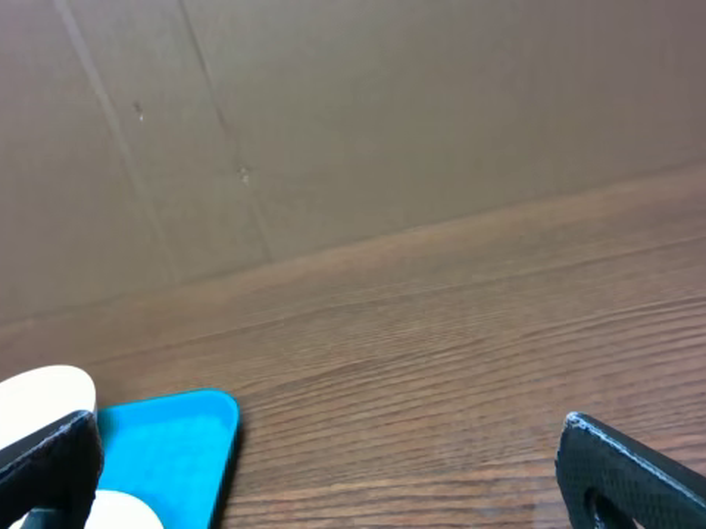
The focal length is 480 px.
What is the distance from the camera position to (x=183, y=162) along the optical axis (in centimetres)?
59.5

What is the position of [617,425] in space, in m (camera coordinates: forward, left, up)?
(0.294, -0.158, -0.097)

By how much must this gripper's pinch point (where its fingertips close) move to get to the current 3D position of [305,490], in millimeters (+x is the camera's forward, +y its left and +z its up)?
(213, 26, -112)

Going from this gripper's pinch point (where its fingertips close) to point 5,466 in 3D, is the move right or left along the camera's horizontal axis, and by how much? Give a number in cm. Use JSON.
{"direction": "left", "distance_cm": 4.5}

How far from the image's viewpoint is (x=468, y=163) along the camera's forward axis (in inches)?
22.99

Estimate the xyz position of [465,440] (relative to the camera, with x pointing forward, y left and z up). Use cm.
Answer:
(31.2, -7.2, -11.3)

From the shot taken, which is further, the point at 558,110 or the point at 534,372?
the point at 558,110

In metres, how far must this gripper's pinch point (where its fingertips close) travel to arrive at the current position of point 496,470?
0.230

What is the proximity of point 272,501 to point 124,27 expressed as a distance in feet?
1.723

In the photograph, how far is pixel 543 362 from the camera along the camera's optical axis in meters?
0.356

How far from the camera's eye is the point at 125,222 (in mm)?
633

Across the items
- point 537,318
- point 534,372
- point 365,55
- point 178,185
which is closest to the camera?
point 534,372

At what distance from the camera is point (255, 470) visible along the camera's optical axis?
0.331 metres

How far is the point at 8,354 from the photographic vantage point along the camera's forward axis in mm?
606

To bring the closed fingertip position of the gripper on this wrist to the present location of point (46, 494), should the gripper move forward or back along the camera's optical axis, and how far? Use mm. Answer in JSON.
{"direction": "back", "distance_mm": 19}

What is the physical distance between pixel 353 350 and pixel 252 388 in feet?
0.312

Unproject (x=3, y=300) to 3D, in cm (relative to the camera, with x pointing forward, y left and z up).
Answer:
(69.5, 53.4, -5.5)

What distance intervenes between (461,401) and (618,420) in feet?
0.315

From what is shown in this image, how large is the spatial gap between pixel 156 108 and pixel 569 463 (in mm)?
596

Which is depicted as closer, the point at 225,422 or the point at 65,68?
the point at 225,422

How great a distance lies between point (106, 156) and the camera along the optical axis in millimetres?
594

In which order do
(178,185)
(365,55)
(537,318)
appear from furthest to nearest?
(178,185), (365,55), (537,318)

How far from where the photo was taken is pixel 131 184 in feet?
1.998

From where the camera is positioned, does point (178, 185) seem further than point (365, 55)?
Yes

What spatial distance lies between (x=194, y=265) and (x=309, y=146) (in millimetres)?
235

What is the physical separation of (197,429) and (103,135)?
0.407 metres

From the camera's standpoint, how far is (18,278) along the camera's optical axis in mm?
677
